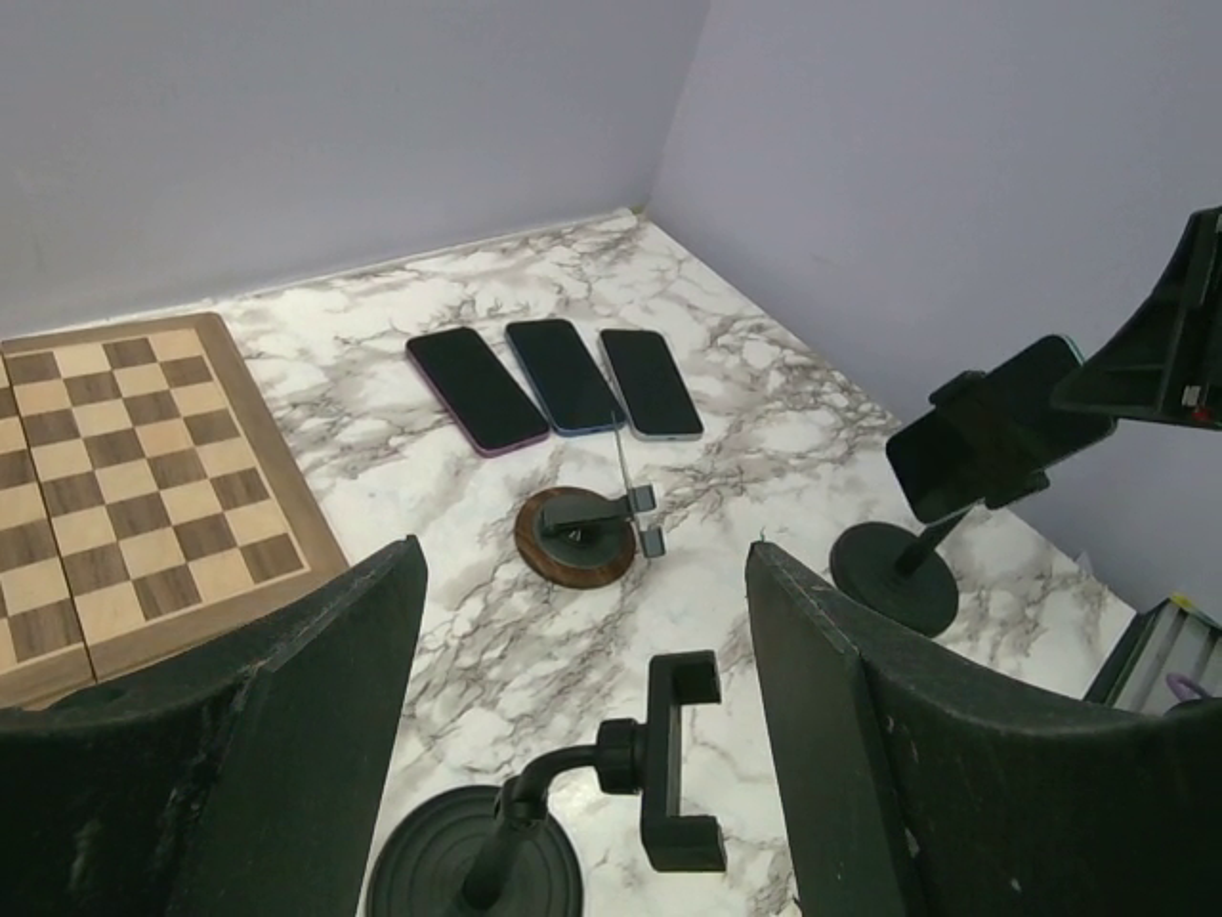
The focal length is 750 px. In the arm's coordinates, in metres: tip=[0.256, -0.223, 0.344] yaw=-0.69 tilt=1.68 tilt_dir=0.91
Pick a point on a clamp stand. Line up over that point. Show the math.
Clamp stand: pixel (478, 864)
Going straight down, the gripper lands: below the picture
Gap right in the picture ~ 0.013 m
Gap up in the picture ~ 0.036 m
Picture right, in the arm's axes = (cos(yaw), sin(yaw)) = (cos(-0.69), sin(-0.69)) = (0.771, -0.637)
Picture up, in the arm's axes = (-sin(yaw), cos(yaw)) = (0.637, 0.771)
Move = gap right * picture right + gap up * picture up = 0.013 * (0.771, -0.637) + 0.036 * (0.637, 0.771) = (0.033, 0.019) m
New position = tip + move = (0.256, -0.223) + (0.033, 0.019) = (0.289, -0.204) m
Length of the move = sqrt(0.033**2 + 0.019**2) = 0.038 m
Lined up before moving (within 0.02 m)? 0.038 >= 0.02, so no
